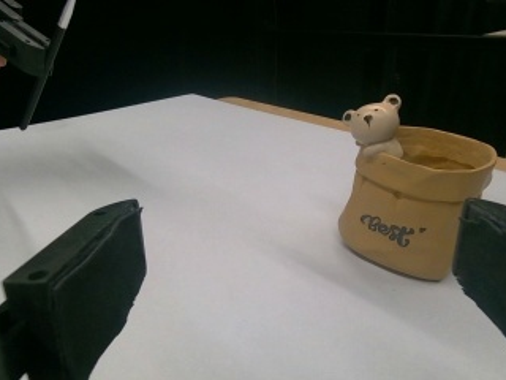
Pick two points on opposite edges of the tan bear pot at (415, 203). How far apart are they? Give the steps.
Physical span ≈ 9.9 cm
Edge pixels: (384, 266), (438, 131)
Apparent span = √((438 − 384)² + (266 − 131)²) = 145 px
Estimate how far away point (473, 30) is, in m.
1.523
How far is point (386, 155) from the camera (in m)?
0.198
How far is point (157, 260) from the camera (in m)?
0.241
